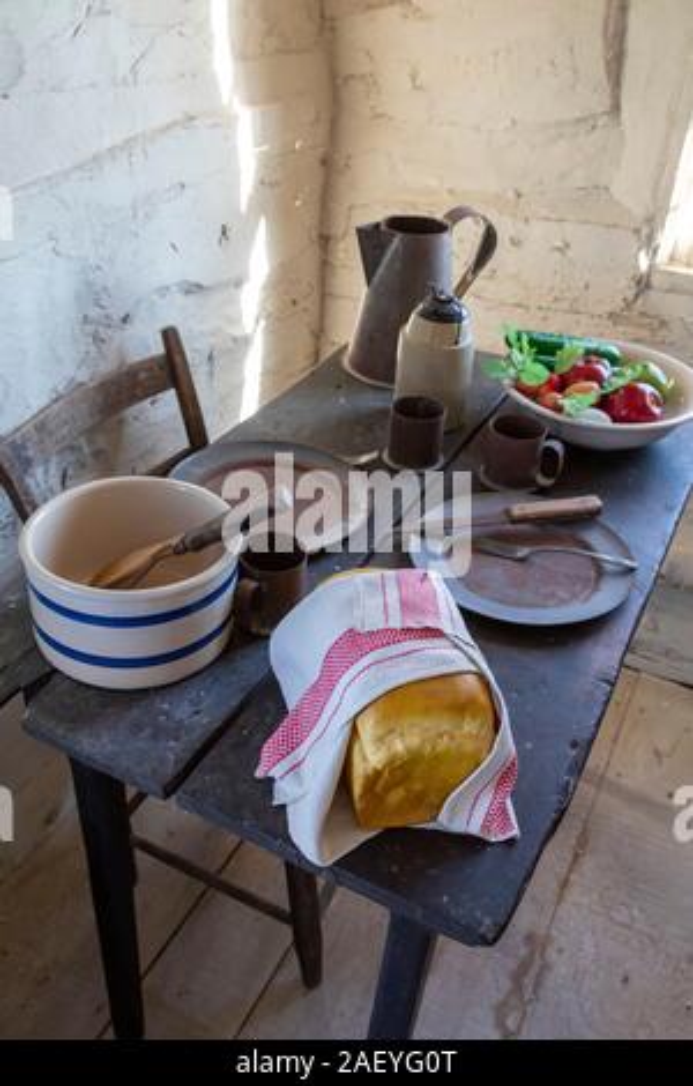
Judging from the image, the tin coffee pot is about 0.3 m long.
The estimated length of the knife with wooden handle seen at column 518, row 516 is 0.2 m.
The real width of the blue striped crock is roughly 0.2 m.
